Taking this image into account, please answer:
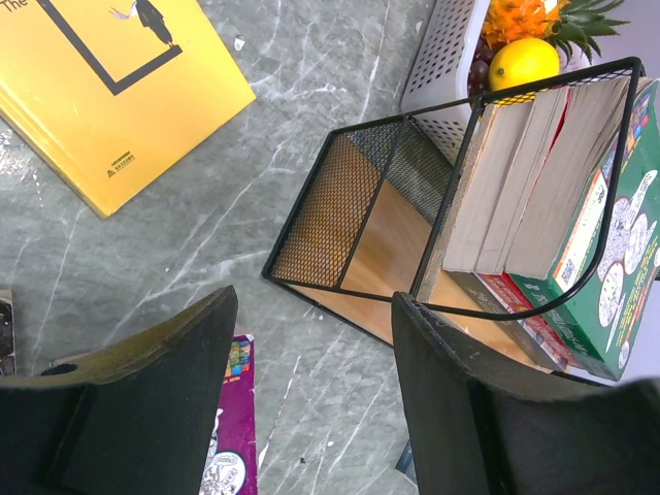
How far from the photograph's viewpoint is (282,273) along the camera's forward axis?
0.34 meters

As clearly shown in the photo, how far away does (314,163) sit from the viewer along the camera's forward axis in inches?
15.16

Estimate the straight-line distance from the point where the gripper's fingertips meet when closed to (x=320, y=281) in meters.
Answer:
0.16

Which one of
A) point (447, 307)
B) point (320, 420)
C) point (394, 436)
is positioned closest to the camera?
point (447, 307)

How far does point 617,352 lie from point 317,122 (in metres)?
0.32

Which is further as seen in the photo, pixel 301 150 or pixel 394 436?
pixel 394 436

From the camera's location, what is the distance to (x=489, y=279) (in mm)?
232

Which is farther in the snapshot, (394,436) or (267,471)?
(394,436)

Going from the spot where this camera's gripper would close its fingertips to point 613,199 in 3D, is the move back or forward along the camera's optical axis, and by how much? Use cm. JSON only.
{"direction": "forward", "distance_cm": 4.3}

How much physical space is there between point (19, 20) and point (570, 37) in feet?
1.74

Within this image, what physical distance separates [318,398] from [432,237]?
240mm

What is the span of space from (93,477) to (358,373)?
0.41 metres

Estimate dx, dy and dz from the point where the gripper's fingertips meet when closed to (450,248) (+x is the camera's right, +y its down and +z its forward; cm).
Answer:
(8.1, -1.9, 9.9)

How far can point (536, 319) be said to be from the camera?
10.40 inches

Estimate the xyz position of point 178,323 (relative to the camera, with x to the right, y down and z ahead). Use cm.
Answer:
(-3.9, 1.9, 10.6)

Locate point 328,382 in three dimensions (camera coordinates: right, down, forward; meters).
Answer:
(0.000, 0.138, 0.423)

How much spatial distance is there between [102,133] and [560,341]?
1.119 feet

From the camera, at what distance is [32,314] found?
0.25 metres

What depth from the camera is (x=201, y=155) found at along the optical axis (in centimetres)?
31.2

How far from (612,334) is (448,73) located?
267 millimetres

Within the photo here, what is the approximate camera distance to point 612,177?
19.7cm

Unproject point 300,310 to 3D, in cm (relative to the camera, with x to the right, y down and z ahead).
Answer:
(-2.7, 5.9, 39.0)

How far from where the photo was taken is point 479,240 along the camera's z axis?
0.24 m

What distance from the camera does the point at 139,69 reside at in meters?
0.27

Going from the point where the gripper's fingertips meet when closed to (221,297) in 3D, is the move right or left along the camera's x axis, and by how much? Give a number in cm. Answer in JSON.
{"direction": "left", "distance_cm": 2.9}

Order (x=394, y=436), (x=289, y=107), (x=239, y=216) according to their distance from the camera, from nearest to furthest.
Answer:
1. (x=239, y=216)
2. (x=289, y=107)
3. (x=394, y=436)

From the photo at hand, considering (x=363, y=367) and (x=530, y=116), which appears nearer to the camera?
(x=530, y=116)
